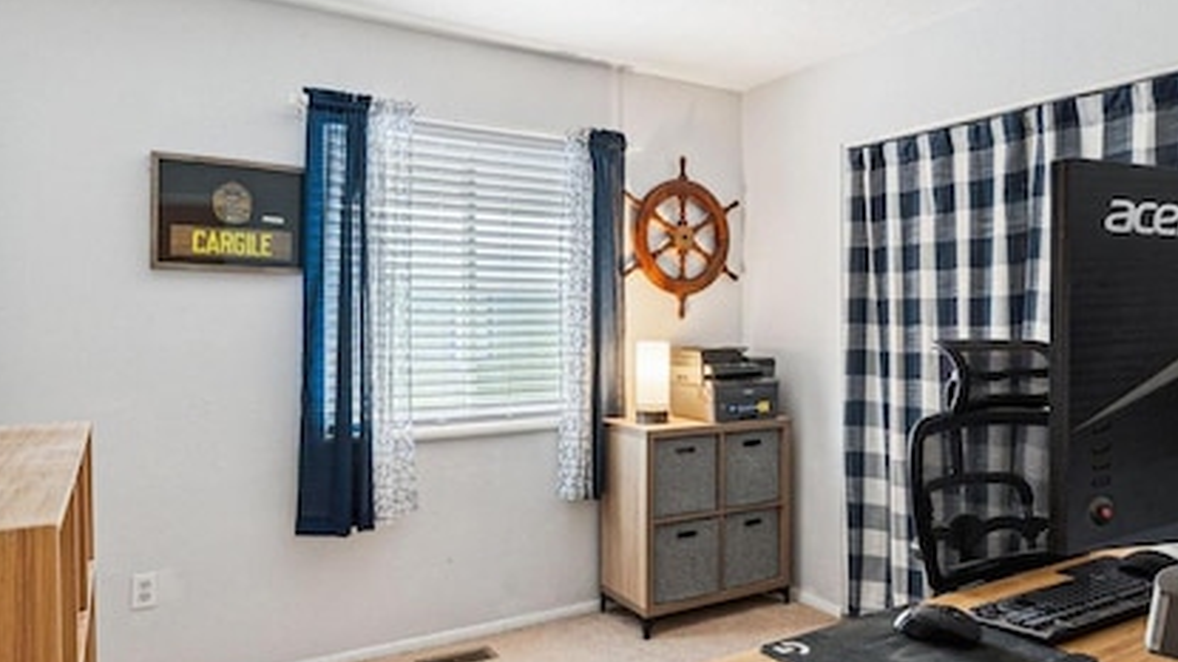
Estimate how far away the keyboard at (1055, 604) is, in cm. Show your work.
Edges: (977, 619), (1158, 555)
Physical size ≈ 29.0 cm
Size in the image = sqrt((1158 - 977)^2 + (619 - 555)^2) = 192 px
Focal length ≈ 860 px
Depth = focal length * physical size / size in the image = 860 * 29.0 / 192 = 129.9 cm
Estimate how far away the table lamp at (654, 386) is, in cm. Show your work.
Edges: (652, 340), (650, 422)
Physical size ≈ 35.3 cm
Size in the image = sqrt((652 - 650)^2 + (422 - 340)^2) = 82 px
Depth = focal length * physical size / size in the image = 860 * 35.3 / 82 = 370.2 cm
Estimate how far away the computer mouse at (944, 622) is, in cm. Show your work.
Edges: (895, 619), (984, 630)
Physical size ≈ 12.4 cm
Size in the image = sqrt((984 - 895)^2 + (630 - 619)^2) = 90 px
Depth = focal length * physical size / size in the image = 860 * 12.4 / 90 = 118.5 cm
